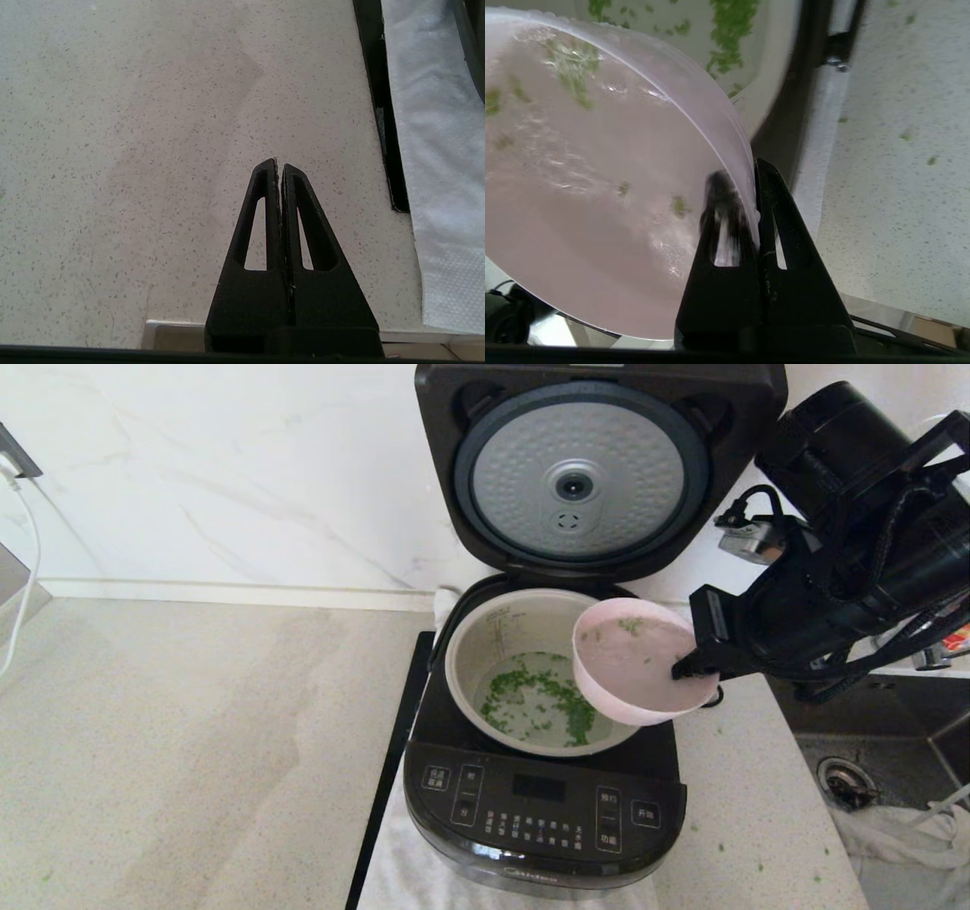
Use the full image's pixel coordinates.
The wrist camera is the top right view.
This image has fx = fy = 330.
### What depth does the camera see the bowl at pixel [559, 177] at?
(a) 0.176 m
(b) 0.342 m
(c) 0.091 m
a

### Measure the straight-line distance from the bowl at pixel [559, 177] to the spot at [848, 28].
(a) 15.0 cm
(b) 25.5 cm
b

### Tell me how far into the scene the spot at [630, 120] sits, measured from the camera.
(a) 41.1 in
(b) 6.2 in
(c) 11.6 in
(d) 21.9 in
b

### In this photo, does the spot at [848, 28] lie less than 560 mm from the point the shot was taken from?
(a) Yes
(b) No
a

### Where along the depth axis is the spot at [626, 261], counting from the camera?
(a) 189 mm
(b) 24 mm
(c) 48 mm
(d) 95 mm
a

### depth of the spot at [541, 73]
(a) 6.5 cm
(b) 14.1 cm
b

